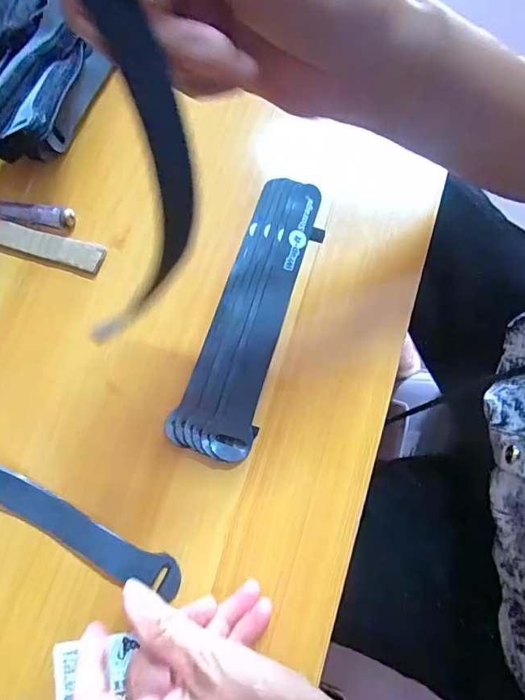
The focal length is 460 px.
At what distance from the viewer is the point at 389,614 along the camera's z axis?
0.434 metres

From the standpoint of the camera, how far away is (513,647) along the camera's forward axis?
0.320 m

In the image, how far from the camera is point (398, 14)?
0.138 m

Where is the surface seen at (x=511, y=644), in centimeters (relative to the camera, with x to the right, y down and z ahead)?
(16.4, 19.4, 32.3)

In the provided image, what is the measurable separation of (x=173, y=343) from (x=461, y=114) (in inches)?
8.53

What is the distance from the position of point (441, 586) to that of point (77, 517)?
32.7 centimetres

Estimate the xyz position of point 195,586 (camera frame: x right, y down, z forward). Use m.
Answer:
(-0.040, 0.140, 0.283)

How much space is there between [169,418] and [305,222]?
166 millimetres

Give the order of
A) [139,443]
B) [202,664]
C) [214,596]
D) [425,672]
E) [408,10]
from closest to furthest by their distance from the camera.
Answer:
[408,10]
[202,664]
[214,596]
[139,443]
[425,672]

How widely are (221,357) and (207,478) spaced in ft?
0.266

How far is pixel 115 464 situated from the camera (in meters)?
0.307

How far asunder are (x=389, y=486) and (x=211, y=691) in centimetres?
30.0

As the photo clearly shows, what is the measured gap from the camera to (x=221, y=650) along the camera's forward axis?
0.231 meters

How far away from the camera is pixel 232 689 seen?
215 mm

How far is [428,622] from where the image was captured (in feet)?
1.398

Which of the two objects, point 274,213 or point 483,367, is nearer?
point 274,213

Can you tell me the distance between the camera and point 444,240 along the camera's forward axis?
41.5cm

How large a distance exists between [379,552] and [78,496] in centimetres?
29.3

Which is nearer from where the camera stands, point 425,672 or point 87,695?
point 87,695

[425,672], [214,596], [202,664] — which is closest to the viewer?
[202,664]

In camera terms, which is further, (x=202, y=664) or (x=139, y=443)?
(x=139, y=443)

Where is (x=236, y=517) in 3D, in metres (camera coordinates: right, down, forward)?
(-0.017, 0.107, 0.303)

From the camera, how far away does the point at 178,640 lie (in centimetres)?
23.4
